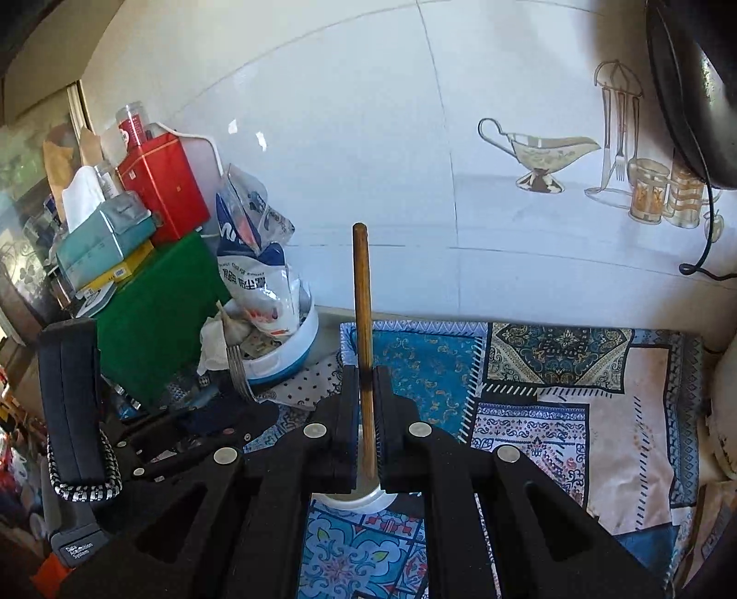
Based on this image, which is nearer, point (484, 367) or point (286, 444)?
point (286, 444)

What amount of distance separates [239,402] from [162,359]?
0.986 feet

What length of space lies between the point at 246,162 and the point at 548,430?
1.828 ft

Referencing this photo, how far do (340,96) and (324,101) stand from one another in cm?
2.1

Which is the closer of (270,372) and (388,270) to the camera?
(270,372)

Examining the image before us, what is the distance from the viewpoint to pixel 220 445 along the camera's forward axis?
0.13m

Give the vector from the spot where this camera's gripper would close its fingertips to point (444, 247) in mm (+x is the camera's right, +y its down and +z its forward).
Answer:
(103, -107, 208)

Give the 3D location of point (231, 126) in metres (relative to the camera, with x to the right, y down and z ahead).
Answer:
(-0.184, -0.254, 0.318)

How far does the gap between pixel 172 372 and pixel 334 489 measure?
1.487 ft

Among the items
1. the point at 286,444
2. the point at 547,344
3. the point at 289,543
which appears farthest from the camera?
the point at 547,344

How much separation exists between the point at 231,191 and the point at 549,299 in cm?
42.0

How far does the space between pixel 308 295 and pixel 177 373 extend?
265 mm

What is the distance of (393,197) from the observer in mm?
319

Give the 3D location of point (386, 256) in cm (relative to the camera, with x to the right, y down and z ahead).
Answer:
(3.6, -6.5, 38.3)

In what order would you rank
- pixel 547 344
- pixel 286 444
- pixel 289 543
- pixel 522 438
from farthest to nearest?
pixel 547 344 > pixel 522 438 > pixel 286 444 > pixel 289 543

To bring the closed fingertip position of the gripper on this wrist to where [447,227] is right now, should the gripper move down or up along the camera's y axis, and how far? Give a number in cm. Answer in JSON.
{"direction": "up", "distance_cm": 12.8}

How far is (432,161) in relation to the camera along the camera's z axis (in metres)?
0.27

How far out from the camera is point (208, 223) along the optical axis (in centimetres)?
45.9

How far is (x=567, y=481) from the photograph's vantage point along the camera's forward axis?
0.22 metres

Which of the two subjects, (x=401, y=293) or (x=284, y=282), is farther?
(x=401, y=293)

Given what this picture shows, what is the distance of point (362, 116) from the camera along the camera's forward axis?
0.858 feet

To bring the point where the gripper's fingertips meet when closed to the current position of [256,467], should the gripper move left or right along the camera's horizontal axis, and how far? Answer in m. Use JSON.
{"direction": "left", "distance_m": 0.029}

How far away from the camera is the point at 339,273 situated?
17.25 inches

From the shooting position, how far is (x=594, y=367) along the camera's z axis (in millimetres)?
315

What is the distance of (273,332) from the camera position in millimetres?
386

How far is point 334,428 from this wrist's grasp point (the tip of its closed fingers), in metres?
0.05

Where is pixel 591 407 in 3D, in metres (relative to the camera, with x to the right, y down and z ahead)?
(0.319, 0.142, 0.276)
